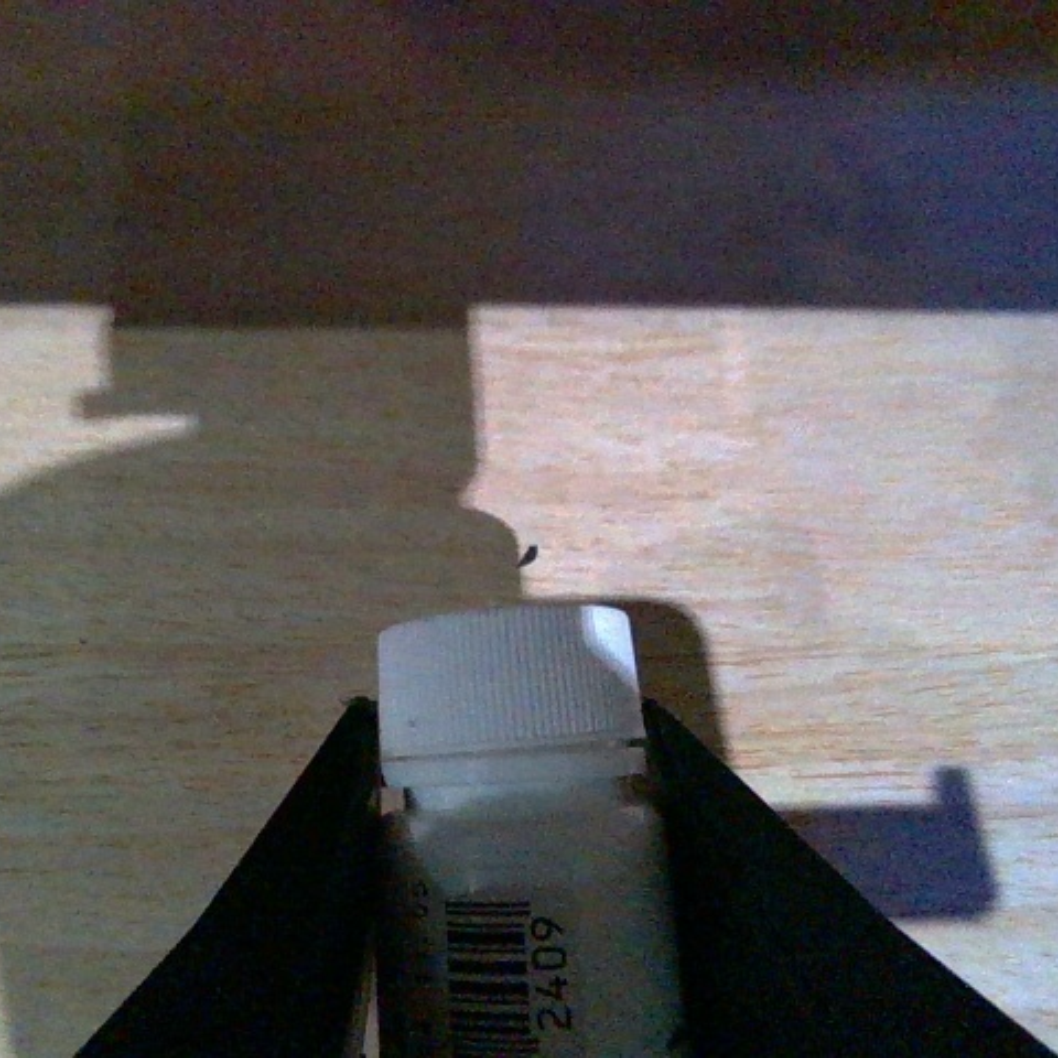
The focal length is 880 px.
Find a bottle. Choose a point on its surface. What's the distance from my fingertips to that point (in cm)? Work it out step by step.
Where the fingertips would meet: at (500, 736), depth ≈ 10.0 cm
Bottle: at (523, 849), depth ≈ 7.6 cm
Forward = object depth - fingertip depth = 7.6 - 10.0 = -2.4 cm
Right of the fingertips ≈ 0.0 cm
Down from the fingertips ≈ 0.5 cm
Distance = √(forward² + right² + down²) = √((-2.4)² + 0.0² + 0.5²) = 2.5 cm
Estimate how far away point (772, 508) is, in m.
0.138
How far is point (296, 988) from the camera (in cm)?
6.2
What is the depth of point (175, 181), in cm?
15.6
